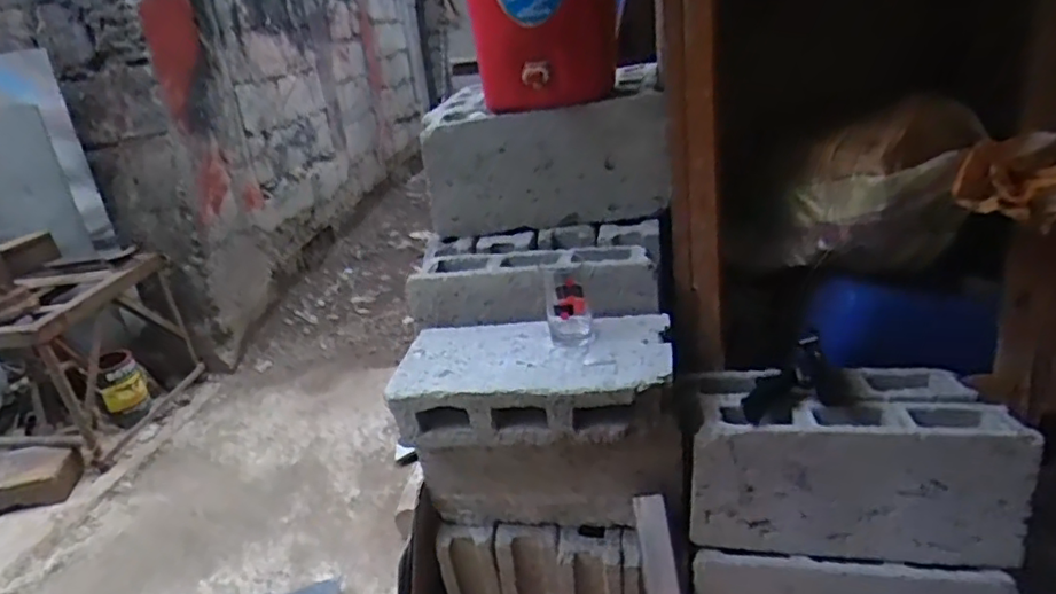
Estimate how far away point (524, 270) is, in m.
1.088
